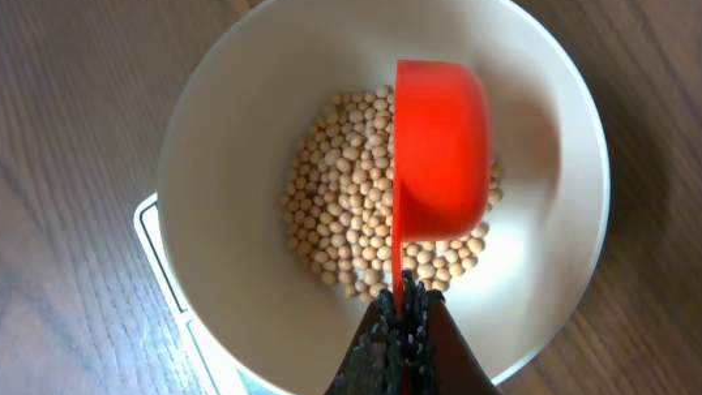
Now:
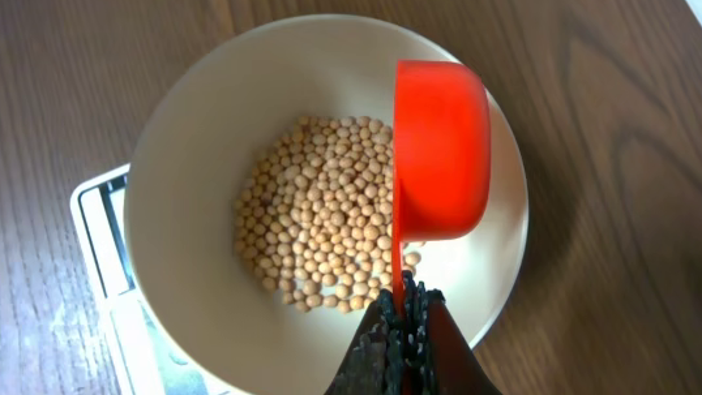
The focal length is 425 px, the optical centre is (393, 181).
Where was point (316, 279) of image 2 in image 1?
[376, 267]
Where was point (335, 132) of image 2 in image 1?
[372, 105]
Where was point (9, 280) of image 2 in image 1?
[99, 304]
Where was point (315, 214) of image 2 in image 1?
[364, 197]
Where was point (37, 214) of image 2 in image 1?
[110, 238]
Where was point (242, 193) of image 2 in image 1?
[285, 187]
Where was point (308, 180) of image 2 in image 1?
[351, 162]
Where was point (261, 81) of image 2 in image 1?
[280, 64]
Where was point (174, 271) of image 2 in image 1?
[224, 280]
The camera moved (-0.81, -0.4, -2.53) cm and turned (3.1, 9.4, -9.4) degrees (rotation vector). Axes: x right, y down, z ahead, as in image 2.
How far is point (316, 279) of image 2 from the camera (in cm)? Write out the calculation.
In image 1: (376, 267)
Lens distortion: small
Corrected for the turn = (376, 267) rotated by (-3.1, -9.4, 9.4) degrees = (288, 284)
Disparity in x = 288 - 316 = -28 px
Pixels from centre = 288 - 393 = -105 px
Depth = (focal length * move right - pixels from centre * move ahead) / disparity = (425 * (-0.81) - (-105) * (-2.53)) / (-28) = (-344.25 - 265.65) / (-28) = -609.9 / (-28) = 21.8 cm
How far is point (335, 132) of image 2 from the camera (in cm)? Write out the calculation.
In image 1: (372, 105)
Lens distortion: small
Corrected for the turn = (372, 105) rotated by (-3.1, -9.4, 9.4) degrees = (313, 119)
Disparity in x = 313 - 335 = -22 px
Pixels from centre = 313 - 393 = -80 px
Depth = (focal length * move right - pixels from centre * move ahead) / disparity = (425 * (-0.81) - (-80) * (-2.53)) / (-22) = (-344.25 - 202.4) / (-22) = -546.65 / (-22) = 24.8 cm
